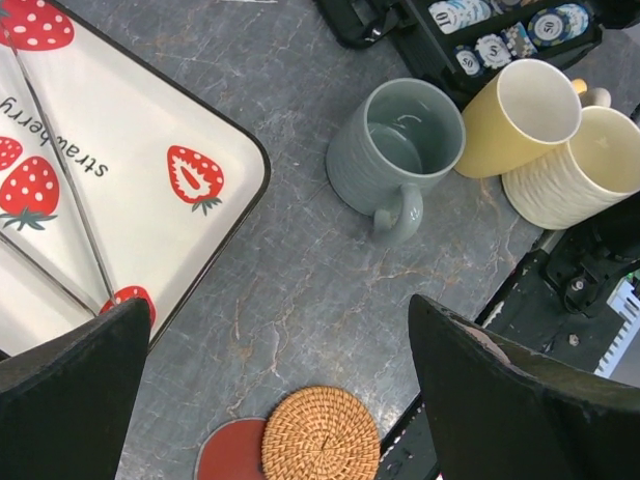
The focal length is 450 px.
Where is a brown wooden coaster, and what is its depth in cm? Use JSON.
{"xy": [320, 434], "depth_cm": 36.1}
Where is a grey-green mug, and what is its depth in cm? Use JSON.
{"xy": [396, 147], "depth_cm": 43.3}
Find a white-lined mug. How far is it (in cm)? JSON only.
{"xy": [564, 187], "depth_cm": 40.5}
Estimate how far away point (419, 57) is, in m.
0.456
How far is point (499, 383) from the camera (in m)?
0.086
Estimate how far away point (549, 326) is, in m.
0.435
